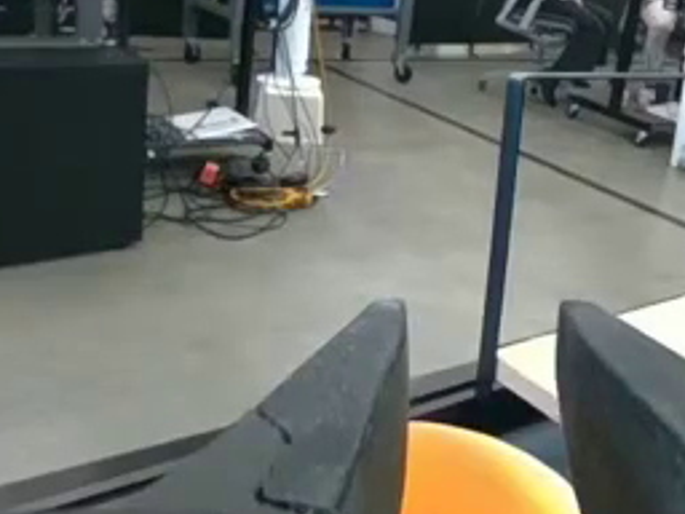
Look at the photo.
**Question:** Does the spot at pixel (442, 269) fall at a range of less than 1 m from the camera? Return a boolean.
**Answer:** False

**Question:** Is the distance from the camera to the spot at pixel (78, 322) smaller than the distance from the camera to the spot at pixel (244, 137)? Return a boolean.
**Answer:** True

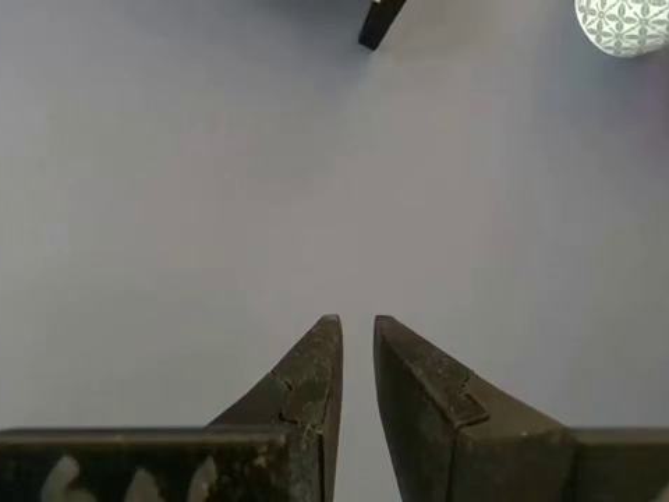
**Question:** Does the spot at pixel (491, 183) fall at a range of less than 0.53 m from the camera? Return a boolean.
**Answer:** True

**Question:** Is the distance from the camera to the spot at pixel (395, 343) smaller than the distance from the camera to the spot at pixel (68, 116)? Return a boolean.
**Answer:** True

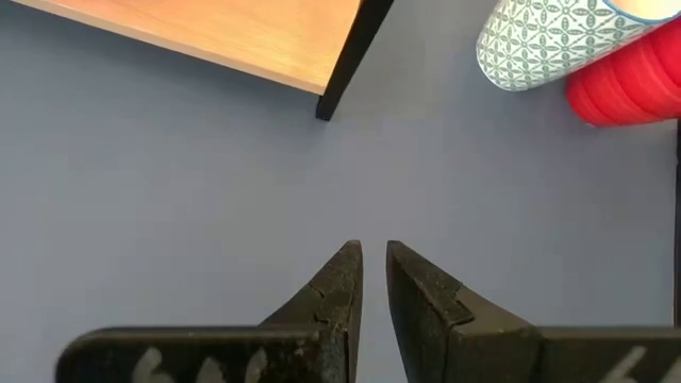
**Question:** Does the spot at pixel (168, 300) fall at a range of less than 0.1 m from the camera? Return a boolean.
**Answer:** False

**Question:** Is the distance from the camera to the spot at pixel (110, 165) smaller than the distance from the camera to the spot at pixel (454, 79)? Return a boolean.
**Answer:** True

